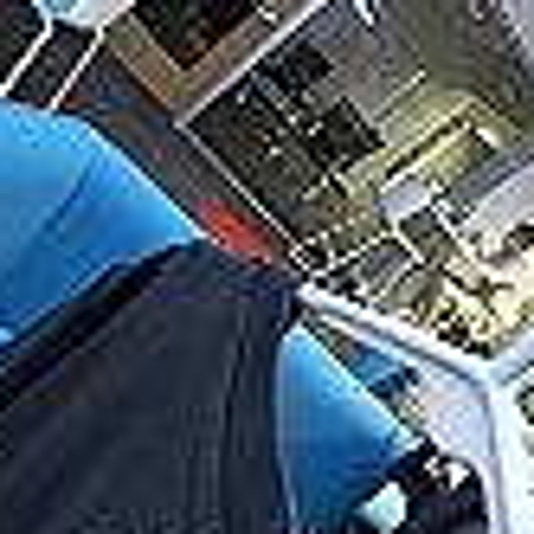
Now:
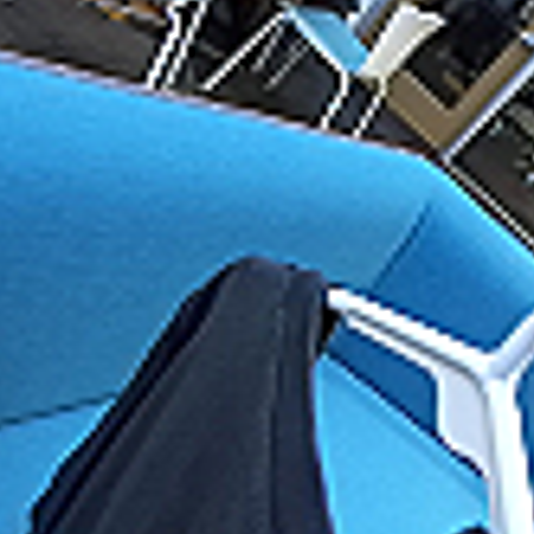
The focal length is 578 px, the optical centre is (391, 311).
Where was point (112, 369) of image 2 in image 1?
out of view
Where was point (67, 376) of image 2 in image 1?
out of view
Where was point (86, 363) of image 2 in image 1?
out of view
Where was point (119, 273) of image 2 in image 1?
out of view
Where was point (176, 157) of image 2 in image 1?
out of view
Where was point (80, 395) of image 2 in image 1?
out of view
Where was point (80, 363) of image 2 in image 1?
out of view
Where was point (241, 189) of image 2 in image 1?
out of view
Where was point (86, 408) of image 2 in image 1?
out of view
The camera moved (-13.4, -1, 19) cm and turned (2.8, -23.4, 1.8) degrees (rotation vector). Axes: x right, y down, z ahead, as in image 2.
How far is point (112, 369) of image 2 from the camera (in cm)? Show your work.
In image 1: out of view, so can't triangulate
Estimated depth ≈ 60.3 cm
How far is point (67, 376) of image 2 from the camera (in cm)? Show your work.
In image 1: out of view, so can't triangulate
Estimated depth ≈ 56.4 cm
